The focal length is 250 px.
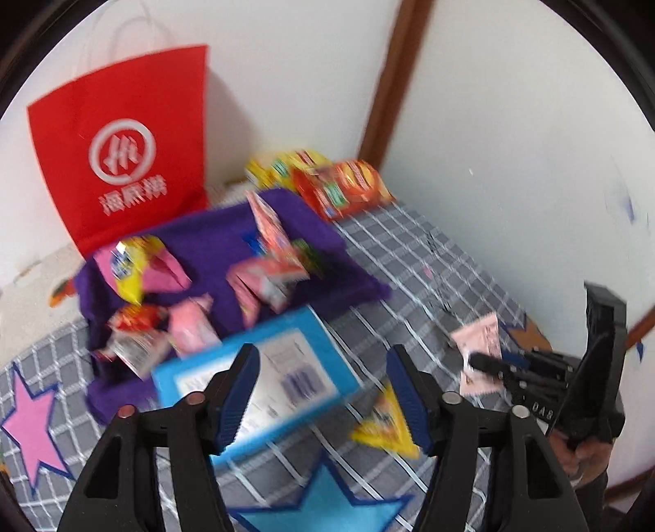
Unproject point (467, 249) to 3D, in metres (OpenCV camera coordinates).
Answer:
(0.374, -0.089, 0.563)

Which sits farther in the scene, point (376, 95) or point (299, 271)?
point (376, 95)

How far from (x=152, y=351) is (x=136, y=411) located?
17.9 centimetres

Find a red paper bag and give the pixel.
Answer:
(123, 143)

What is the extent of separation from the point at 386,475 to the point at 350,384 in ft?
0.368

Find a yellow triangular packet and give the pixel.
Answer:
(385,426)

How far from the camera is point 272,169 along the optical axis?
402 millimetres

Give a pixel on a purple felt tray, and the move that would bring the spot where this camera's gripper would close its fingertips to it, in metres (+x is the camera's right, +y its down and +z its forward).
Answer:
(287, 205), offset (-0.053, -0.156, 0.240)

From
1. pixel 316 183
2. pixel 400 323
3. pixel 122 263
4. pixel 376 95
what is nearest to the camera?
pixel 122 263

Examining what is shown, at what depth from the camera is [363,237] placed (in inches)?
15.77

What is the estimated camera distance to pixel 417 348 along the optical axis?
11.45 inches

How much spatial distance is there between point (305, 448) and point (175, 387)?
128mm

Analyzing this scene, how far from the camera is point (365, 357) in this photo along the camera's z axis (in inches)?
10.70

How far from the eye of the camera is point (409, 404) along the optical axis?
8.1cm

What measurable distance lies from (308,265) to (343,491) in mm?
251

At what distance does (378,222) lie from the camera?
441 millimetres

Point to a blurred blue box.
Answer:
(262, 377)

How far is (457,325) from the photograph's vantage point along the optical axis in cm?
32.2

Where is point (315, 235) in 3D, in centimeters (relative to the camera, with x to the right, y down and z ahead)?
(-1.0, -6.7, 34.2)

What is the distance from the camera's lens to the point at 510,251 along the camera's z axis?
1.534ft

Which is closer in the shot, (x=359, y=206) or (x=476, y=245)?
(x=359, y=206)
